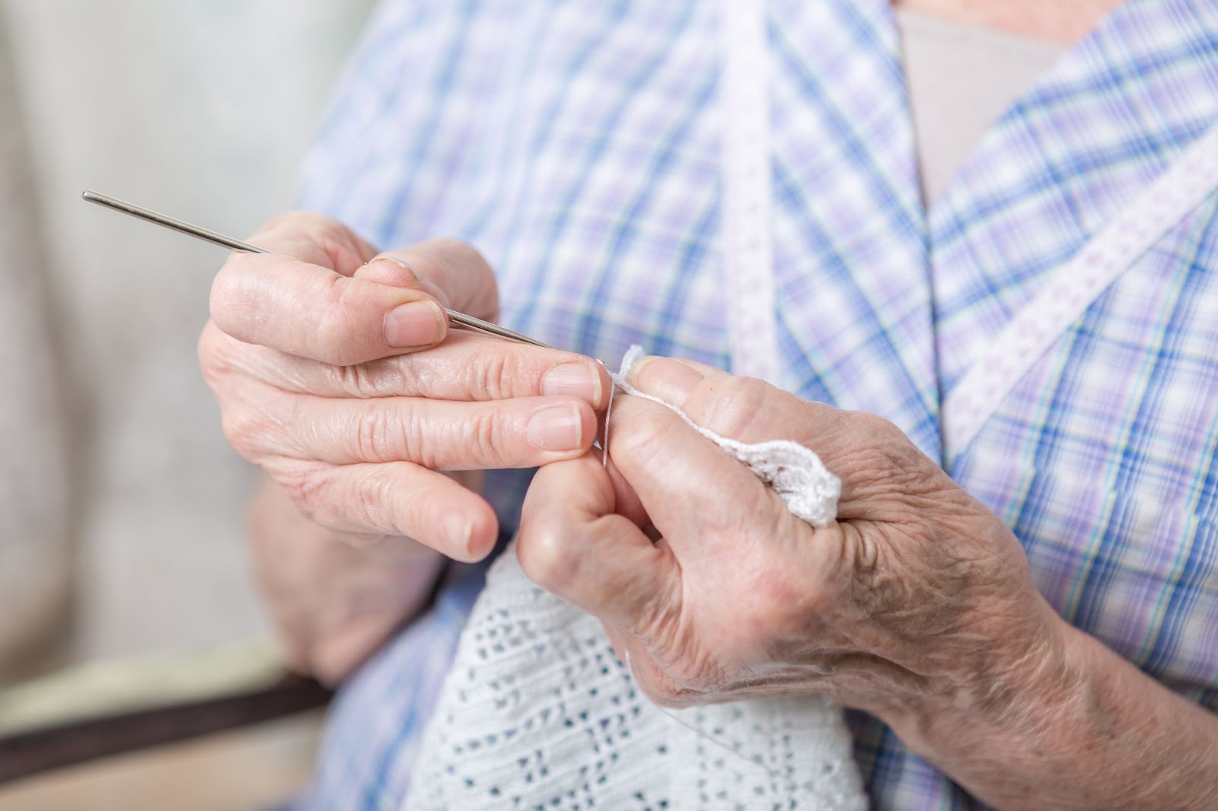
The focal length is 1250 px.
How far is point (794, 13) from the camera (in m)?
0.382
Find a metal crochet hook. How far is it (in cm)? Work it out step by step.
Position in the image: (256, 249)
Opposite edges: (84, 194), (552, 347)
Size in pixels = √((552 - 84)² + (347 - 194)²) = 492 px
True size ≈ 11.5 cm
Distance from the camera = focal length · true size / size in pixels = 1250 · 11.5 / 492 = 29.2 cm
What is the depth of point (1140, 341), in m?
0.327
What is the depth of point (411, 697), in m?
0.417
